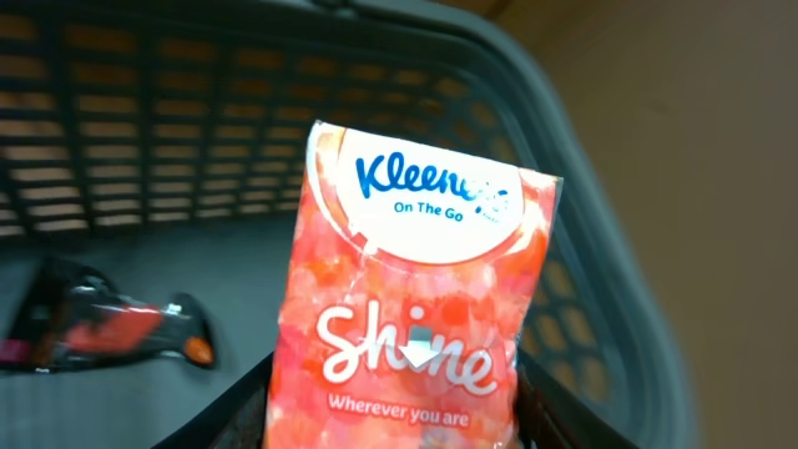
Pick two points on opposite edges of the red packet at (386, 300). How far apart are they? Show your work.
True size ≈ 4.5 cm
Opposite edges: (288, 284), (521, 323)
Size in pixels = √((521 - 288)² + (323 - 284)²) = 236 px
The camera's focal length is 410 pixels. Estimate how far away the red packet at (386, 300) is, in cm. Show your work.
Depth = focal length · true size / size in pixels = 410 · 4.5 / 236 = 7.8 cm
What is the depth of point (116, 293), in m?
0.324
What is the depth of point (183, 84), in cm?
22.7
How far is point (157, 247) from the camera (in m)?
0.354
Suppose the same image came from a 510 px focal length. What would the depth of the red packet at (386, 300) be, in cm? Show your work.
Depth = focal length · true size / size in pixels = 510 · 4.5 / 236 = 9.7 cm
